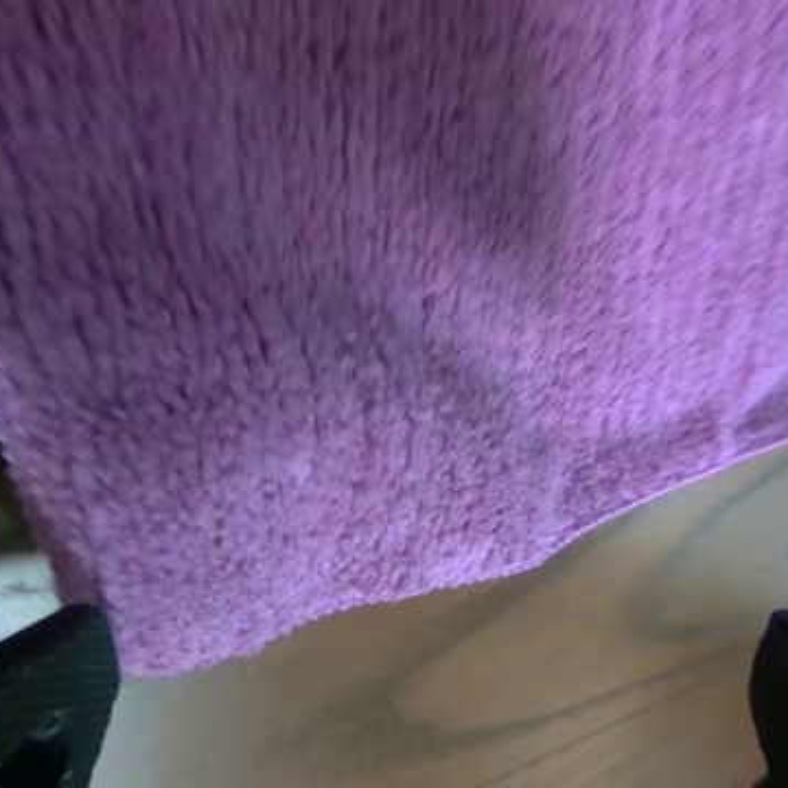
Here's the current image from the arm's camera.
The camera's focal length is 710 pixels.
Along the approach direction, how far is the fleecy cloth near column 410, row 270 past the fingertips? Reply in plain English.
Answer:
Along where the gripper points, the separation between its tips and the fleecy cloth is 46 mm.
Work out how far left or right the fleecy cloth is from the claw. Reply in plain English.
Answer:
The lateral offset of the fleecy cloth from the gripper fingertips is 2 mm to the left.
Is moving up or moving down in the wrist cam view what aims the gripper at the fleecy cloth? Reply in plain English.
Answer:
Judging by the wrist camera, the tool tip reaches alignment with the fleecy cloth by moving up.
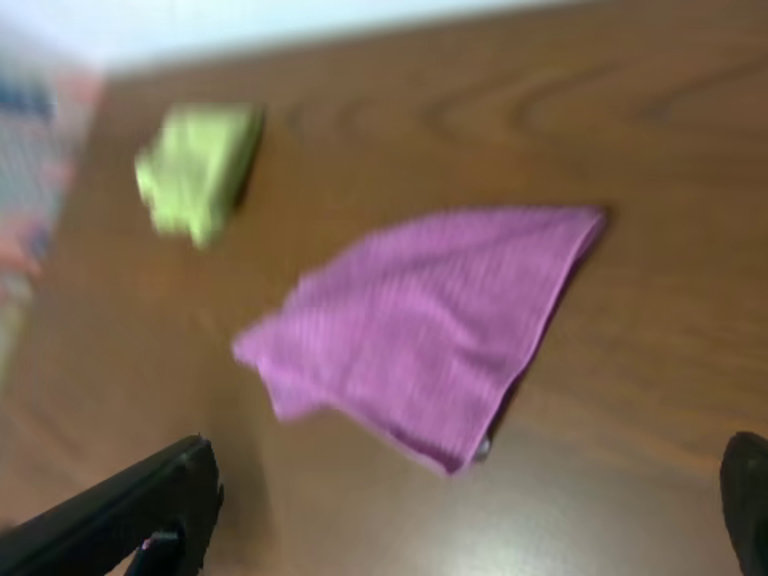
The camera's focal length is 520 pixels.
Along the approach direction, how far is the fleecy cloth near column 397, row 343 past the fingertips? Reply in plain English.
Answer:
Along where the gripper points, the separation between its tips and the fleecy cloth near column 397, row 343 is 305 mm.
Work out how far left or right the fleecy cloth near column 397, row 343 is from the claw. Reply in plain English.
Answer:
The lateral offset of the fleecy cloth near column 397, row 343 from the gripper fingertips is 57 mm to the left.
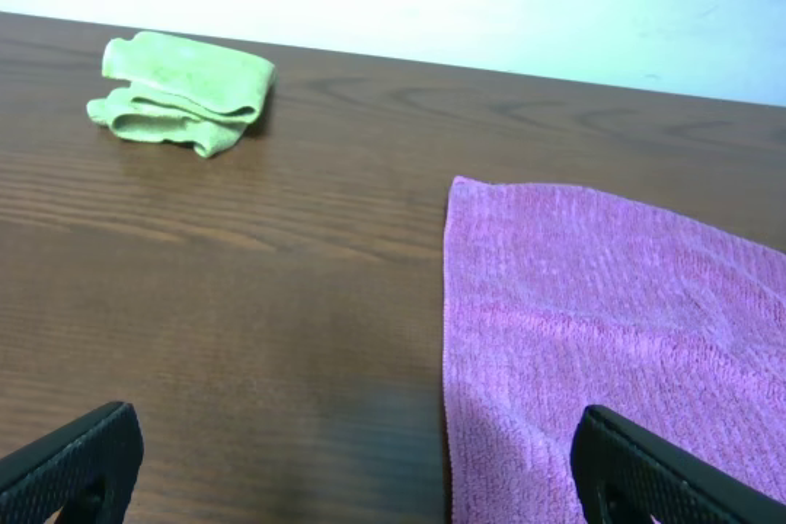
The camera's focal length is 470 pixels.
Along the approach direction, how far is the cloth near column 192, row 99 past the fingertips? Reply in plain English.
Answer:
Along where the gripper points, the separation between its tips and the cloth near column 192, row 99 is 321 mm.
Work out how far left or right the cloth near column 192, row 99 is from the claw. Reply in plain English.
Answer:
The lateral offset of the cloth near column 192, row 99 from the gripper fingertips is 127 mm to the left.
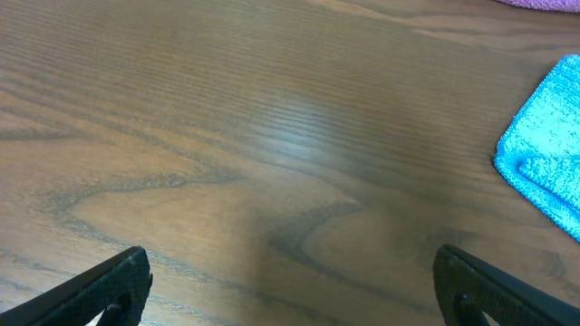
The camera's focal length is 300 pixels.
Along the approach direction, how far is the cloth near column 536, row 159 past the fingertips? Reply in plain English.
Answer:
Along where the gripper points, the separation between its tips and the cloth near column 536, row 159 is 119 mm.
Work out how far left or right the cloth near column 536, row 159 is from the claw. Reply in plain English.
Answer:
The lateral offset of the cloth near column 536, row 159 from the gripper fingertips is 178 mm to the right.
